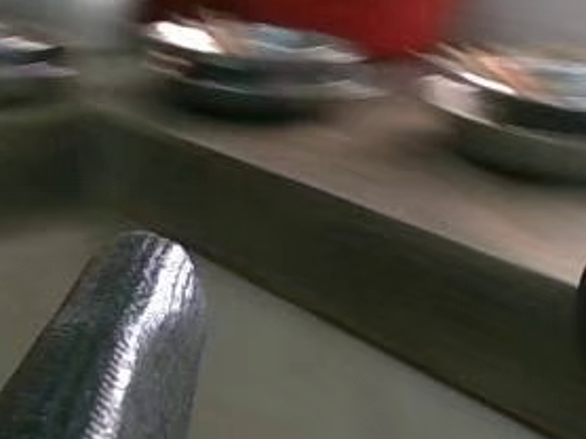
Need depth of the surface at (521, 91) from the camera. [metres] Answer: Roughly 0.535 m.
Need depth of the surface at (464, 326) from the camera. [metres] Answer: Roughly 0.440 m.
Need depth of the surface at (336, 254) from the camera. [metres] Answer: Roughly 0.499 m.
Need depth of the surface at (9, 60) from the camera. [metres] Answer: Roughly 0.605 m.
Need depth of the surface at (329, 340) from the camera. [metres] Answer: Roughly 0.548 m.
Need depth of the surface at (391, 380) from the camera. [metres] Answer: Roughly 0.517 m.
